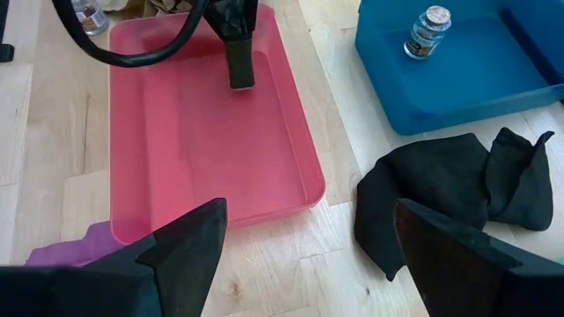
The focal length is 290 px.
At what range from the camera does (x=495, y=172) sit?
28.2cm

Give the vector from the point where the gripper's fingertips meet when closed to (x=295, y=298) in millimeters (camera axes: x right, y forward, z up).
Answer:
(1, 167, -117)

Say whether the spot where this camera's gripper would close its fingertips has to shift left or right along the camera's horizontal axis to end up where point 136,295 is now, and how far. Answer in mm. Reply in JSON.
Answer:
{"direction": "left", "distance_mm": 38}

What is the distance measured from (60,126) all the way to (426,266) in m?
0.408

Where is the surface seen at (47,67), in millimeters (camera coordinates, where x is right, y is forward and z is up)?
(-311, 372, 122)

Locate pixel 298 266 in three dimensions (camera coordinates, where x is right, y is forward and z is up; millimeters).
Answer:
(15, 288, -108)

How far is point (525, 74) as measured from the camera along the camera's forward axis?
395 millimetres

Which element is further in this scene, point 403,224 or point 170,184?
point 170,184

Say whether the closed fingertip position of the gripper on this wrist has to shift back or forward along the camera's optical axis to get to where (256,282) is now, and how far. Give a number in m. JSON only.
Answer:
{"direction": "forward", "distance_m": 0.172}

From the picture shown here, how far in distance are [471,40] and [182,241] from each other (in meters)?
0.499

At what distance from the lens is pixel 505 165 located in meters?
0.286

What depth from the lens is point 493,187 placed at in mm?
268

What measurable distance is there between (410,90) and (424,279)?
0.345 metres

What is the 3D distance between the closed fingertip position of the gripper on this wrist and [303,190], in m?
0.210

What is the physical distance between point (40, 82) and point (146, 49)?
0.146 meters

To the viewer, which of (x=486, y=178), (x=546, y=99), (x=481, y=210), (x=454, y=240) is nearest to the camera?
(x=454, y=240)

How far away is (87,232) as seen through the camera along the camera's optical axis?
0.276 meters

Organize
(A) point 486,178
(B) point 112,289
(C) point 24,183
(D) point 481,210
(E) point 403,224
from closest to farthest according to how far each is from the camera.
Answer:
(B) point 112,289 < (E) point 403,224 < (D) point 481,210 < (A) point 486,178 < (C) point 24,183

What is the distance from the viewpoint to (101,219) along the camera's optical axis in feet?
0.980

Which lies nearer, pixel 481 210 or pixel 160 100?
pixel 481 210

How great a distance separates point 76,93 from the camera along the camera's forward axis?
0.358m

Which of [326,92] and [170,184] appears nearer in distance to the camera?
[170,184]

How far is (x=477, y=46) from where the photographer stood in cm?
41.3

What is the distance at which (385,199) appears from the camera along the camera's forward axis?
292 mm

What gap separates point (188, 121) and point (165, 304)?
1.013 feet

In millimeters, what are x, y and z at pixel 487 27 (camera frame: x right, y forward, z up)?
(310, 427, 201)

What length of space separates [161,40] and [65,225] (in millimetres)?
237
